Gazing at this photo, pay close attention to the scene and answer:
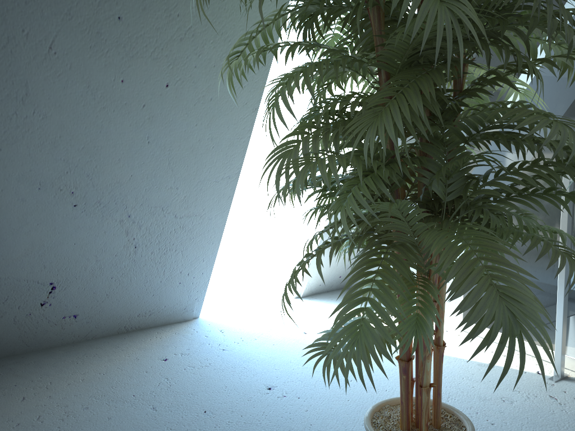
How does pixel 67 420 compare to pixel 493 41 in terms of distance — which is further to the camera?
pixel 67 420

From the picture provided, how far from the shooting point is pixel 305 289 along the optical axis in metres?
3.29

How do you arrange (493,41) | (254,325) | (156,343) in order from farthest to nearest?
(254,325) → (156,343) → (493,41)

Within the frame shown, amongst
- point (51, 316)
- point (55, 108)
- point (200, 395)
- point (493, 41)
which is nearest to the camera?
point (493, 41)

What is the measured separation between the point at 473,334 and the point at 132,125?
4.93ft

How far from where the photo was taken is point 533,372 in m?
2.16

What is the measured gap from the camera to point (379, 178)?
108cm

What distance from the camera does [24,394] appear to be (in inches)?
81.9

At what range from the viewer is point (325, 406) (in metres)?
1.92

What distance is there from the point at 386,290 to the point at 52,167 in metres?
1.40

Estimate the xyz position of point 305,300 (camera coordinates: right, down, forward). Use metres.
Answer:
(0.12, 0.56, 3.27)

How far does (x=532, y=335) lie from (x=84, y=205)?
208 centimetres

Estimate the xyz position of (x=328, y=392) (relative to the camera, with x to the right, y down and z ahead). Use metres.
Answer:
(0.17, 0.72, 2.03)

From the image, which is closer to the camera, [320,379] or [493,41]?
[493,41]

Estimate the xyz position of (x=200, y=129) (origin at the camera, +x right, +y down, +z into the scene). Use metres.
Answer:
(-0.36, -0.35, 2.04)

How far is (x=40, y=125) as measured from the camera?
173 cm

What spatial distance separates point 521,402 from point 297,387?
0.87 meters

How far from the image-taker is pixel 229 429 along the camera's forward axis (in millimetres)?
1782

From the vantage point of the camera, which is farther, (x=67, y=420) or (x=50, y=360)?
(x=50, y=360)

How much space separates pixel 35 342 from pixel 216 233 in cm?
106

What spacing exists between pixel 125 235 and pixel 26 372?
0.79 meters

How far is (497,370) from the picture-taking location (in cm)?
219

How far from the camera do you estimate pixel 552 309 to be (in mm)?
2217
